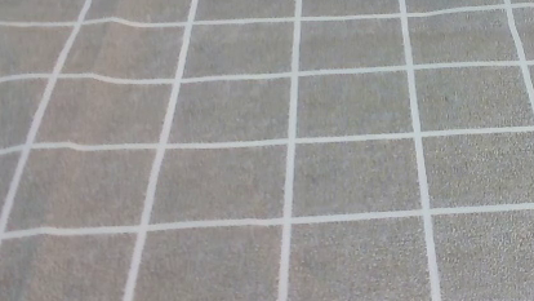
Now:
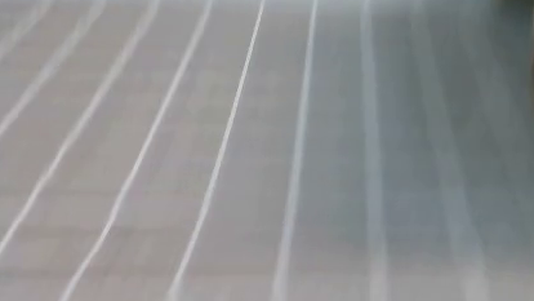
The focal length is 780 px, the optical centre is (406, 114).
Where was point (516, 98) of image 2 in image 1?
out of view
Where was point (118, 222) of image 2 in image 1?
out of view
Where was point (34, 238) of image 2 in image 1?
out of view
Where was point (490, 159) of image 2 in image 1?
out of view
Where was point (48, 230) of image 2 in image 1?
out of view
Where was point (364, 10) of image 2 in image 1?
out of view
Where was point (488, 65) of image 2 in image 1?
out of view
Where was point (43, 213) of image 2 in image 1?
out of view
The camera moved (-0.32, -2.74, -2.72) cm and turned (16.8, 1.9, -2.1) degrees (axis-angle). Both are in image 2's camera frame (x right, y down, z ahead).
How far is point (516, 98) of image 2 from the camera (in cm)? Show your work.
Same point in image 1: out of view, so can't triangulate
Depth ≈ 58.9 cm
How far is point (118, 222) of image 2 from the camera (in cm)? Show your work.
Same point in image 1: out of view, so can't triangulate
Depth ≈ 44.0 cm
